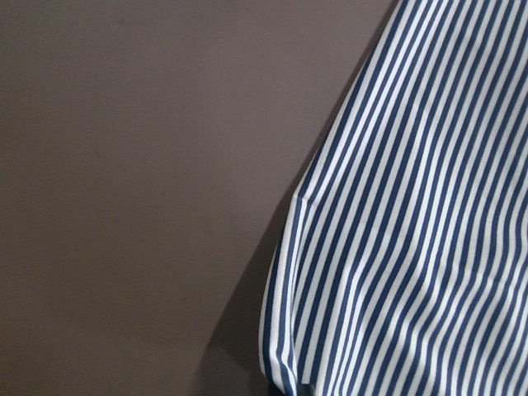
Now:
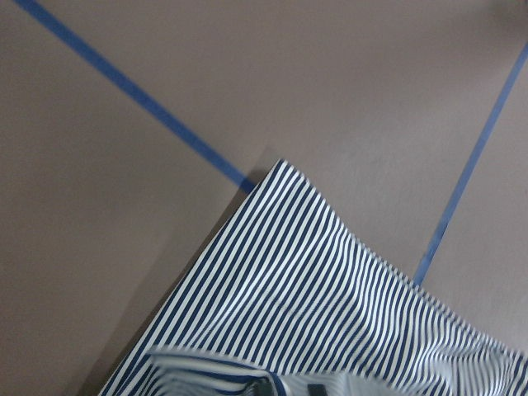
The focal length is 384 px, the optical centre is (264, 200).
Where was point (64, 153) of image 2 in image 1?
out of view
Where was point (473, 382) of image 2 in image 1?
out of view
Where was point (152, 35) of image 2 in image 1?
out of view
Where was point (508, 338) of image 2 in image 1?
out of view
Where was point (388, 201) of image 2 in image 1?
out of view
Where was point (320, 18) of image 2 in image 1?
out of view
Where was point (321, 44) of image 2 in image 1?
out of view
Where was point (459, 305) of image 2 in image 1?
out of view
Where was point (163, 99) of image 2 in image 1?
out of view
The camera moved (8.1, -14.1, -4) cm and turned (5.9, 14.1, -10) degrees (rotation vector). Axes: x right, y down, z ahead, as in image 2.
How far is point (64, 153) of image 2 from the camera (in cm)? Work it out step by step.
In image 1: out of view, so can't triangulate
Estimated depth ≈ 25.3 cm
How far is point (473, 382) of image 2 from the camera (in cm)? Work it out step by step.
In image 1: out of view, so can't triangulate
Estimated depth ≈ 32.6 cm
